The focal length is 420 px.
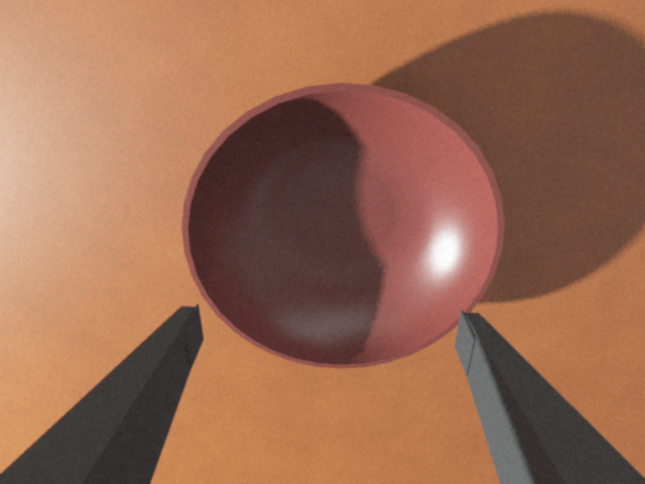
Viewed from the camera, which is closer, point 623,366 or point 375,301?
point 375,301

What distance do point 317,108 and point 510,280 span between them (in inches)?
6.25

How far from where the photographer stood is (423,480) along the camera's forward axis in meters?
0.35

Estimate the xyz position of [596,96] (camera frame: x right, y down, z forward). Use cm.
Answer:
(13.4, -7.1, 20.6)

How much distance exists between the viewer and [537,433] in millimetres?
88

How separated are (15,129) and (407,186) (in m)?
0.21

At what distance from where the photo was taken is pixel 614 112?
0.688 ft

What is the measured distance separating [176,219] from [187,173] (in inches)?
1.17

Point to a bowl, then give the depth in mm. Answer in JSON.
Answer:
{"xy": [343, 225], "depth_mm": 239}

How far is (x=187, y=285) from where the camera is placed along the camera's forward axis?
266 millimetres

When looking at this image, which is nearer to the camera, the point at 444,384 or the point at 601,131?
the point at 601,131

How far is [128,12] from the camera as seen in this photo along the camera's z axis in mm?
195

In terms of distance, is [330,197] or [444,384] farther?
[444,384]

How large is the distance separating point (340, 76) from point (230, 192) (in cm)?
8.0

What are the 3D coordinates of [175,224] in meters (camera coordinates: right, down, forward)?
(-0.086, -0.010, 0.246)

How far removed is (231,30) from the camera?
197mm

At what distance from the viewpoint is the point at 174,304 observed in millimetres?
273

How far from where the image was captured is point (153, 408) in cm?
10.6
